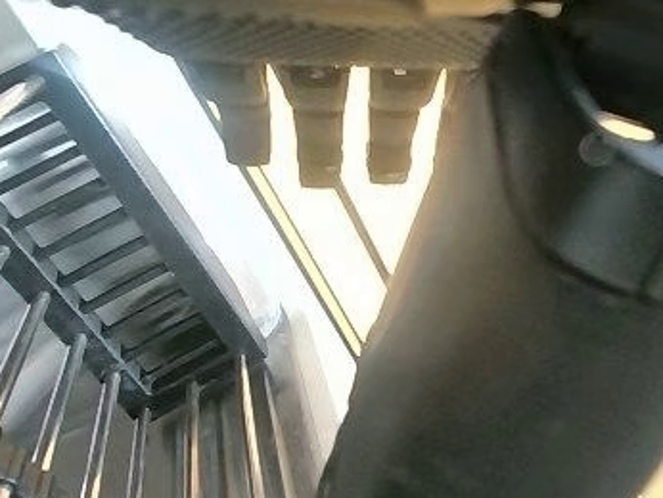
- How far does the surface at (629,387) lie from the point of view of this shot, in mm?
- I'd estimate 59 millimeters.
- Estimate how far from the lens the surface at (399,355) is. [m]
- I'd estimate 0.071 meters.
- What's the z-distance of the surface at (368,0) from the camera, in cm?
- It's 6.0 centimeters away.
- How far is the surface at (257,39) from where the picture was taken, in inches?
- The depth is 3.0 inches.
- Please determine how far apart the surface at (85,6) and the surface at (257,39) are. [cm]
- About 2.0 centimeters apart.
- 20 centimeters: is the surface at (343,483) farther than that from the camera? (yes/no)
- No.
